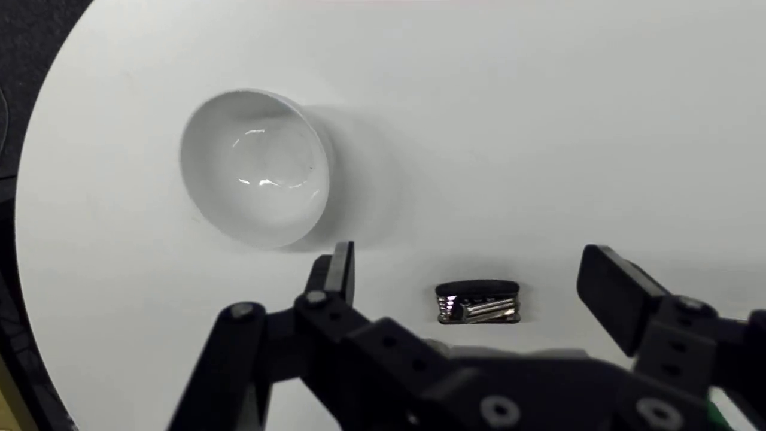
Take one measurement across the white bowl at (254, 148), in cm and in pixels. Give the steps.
Actual size ~ 14.3 cm
Edge pixels: (201, 211), (310, 124)
Apparent size = sqrt((310 - 201)**2 + (211 - 124)**2) = 139 px
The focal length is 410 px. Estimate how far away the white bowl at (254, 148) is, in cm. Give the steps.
Distance from the camera = focal length * actual size / apparent size = 410 * 14.3 / 139 = 42.2 cm
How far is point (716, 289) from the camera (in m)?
0.406
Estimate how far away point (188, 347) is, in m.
0.591
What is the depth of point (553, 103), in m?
0.384
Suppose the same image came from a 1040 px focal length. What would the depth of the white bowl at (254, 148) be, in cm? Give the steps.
Distance from the camera = focal length * actual size / apparent size = 1040 * 14.3 / 139 = 107.0 cm
